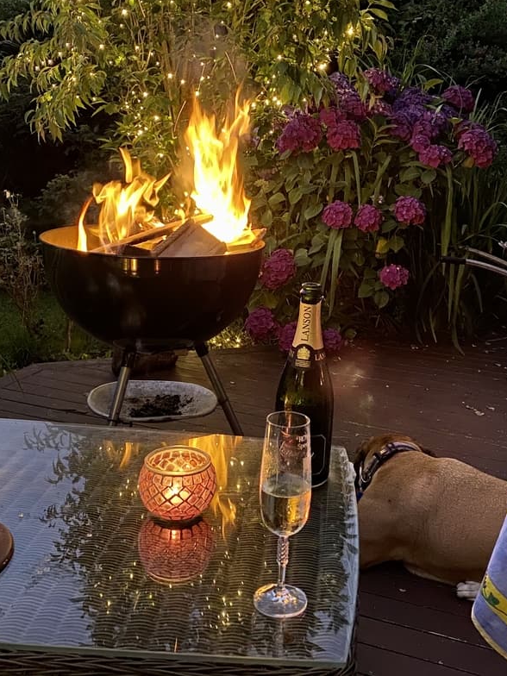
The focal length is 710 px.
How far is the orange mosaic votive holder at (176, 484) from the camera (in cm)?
125.9
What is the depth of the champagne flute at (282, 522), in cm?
109.4
